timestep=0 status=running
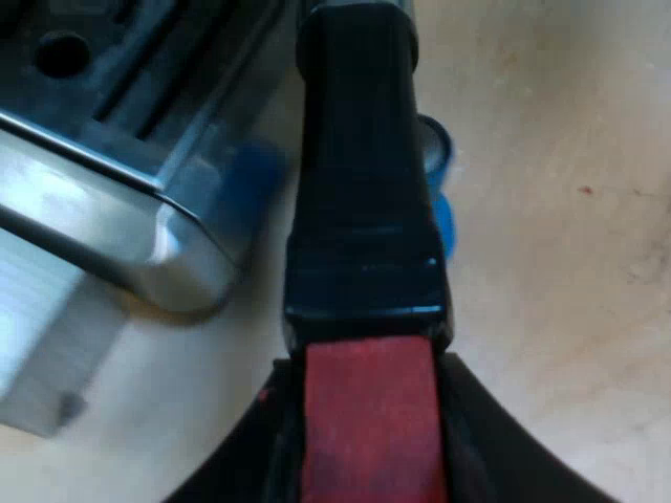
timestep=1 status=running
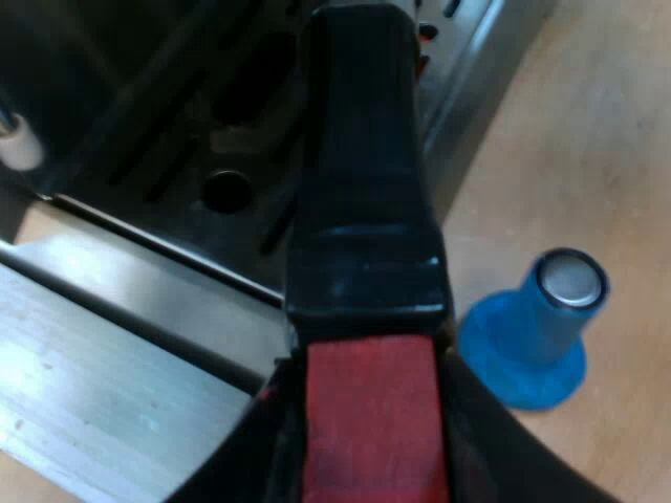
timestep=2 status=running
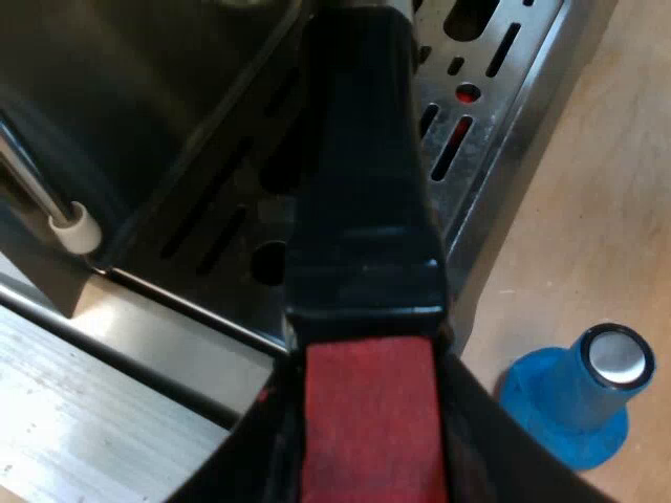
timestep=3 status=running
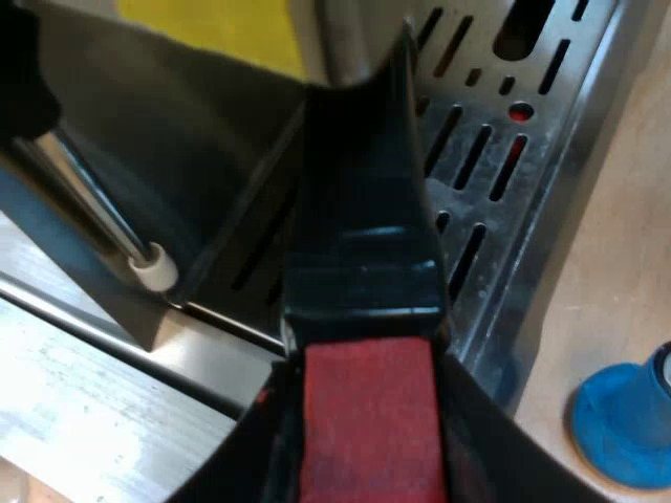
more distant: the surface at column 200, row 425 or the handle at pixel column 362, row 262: the surface at column 200, row 425
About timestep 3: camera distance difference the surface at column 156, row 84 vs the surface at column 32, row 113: 44 millimeters
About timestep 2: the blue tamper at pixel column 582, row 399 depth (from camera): 220 millimeters
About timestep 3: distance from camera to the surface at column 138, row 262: 217 millimeters
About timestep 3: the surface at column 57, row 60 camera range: 159 millimeters
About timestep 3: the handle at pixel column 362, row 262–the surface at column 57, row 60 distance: 107 millimeters
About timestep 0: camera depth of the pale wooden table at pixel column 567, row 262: 262 millimeters
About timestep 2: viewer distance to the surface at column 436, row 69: 284 millimeters
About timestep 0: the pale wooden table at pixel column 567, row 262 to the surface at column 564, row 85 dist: 89 millimeters
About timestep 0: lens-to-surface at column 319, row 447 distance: 90 millimeters
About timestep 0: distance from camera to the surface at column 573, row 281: 259 millimeters
